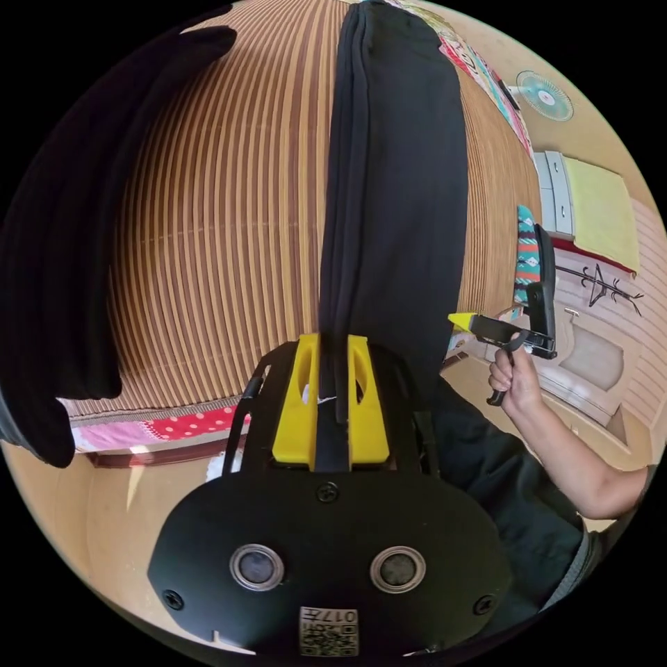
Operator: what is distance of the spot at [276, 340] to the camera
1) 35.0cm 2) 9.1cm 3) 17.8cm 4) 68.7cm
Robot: 3) 17.8cm
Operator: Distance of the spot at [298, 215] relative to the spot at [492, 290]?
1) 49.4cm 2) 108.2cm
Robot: 1) 49.4cm
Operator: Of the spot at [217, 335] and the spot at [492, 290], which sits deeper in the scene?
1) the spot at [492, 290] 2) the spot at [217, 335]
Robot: 1) the spot at [492, 290]
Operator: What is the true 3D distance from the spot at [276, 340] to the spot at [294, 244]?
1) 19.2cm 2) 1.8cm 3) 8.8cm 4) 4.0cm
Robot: 3) 8.8cm
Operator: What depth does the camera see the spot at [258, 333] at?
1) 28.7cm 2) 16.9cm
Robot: 2) 16.9cm
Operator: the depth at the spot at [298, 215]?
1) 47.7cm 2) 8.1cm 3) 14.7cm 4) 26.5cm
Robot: 3) 14.7cm
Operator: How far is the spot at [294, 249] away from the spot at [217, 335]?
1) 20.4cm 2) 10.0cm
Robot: 2) 10.0cm
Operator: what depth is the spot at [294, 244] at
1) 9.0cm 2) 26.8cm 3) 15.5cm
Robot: 3) 15.5cm
